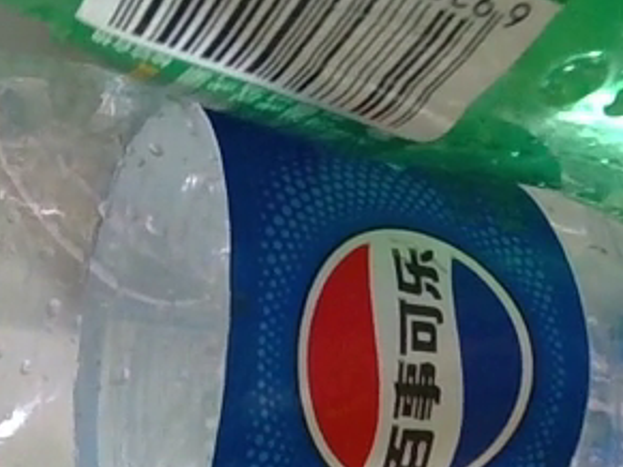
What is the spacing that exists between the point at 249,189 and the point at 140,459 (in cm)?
2.6

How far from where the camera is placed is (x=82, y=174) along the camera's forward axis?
0.243 feet

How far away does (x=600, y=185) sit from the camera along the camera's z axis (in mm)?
90

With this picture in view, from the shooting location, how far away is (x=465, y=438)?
3.35 inches

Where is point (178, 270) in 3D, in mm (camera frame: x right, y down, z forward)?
(-12, 3, 74)

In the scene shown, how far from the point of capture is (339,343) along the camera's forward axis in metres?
0.08

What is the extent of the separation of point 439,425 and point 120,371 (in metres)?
0.03

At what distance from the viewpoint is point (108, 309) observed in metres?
0.07

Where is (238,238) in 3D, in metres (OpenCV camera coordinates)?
(-0.007, 0.000, 0.076)

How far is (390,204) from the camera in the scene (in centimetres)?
8.6

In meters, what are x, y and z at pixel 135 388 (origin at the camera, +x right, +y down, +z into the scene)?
(-0.015, 0.013, 0.072)

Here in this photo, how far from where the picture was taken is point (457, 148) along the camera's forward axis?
0.09 m

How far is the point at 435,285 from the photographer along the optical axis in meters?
0.09

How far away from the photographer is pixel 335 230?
8.1cm
